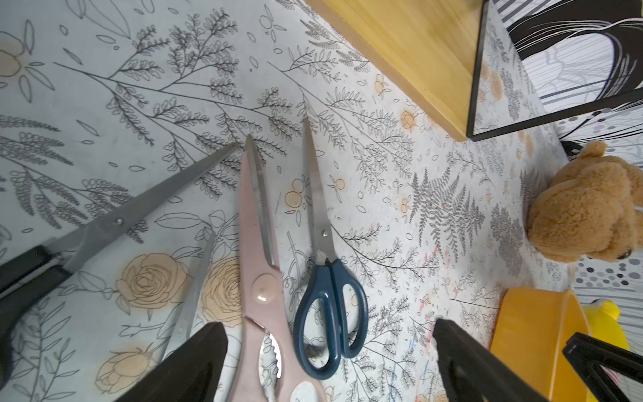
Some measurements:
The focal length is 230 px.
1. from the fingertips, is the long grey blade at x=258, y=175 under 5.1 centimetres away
No
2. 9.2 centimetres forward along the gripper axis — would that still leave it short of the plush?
Yes
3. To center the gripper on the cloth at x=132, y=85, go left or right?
Left
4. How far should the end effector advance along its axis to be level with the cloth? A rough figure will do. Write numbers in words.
Six centimetres
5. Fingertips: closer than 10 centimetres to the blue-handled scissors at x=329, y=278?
Yes
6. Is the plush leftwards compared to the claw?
No
